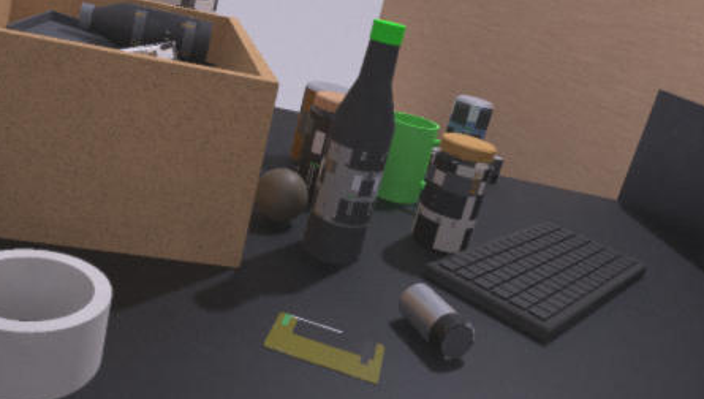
* **the mug located at x=408, y=159 depth from viewpoint:** 86.3 centimetres.
* **direct distance the mug located at x=408, y=159–the point at x=56, y=27:** 45.7 centimetres.
* **the point at x=56, y=27 camera distance:** 76.0 centimetres.
* **sensor-to-jar located at x=453, y=193 distance:** 72.8 centimetres.
* **the bottle located at x=149, y=29 distance to camera:** 76.7 centimetres.
* **closer one (the point at x=173, y=239, the point at x=307, y=86):** The point at x=173, y=239.
* **viewer distance to the point at x=293, y=363:** 48.9 centimetres.
* **far object the point at x=568, y=347 vs the point at x=344, y=352:** The point at x=568, y=347.
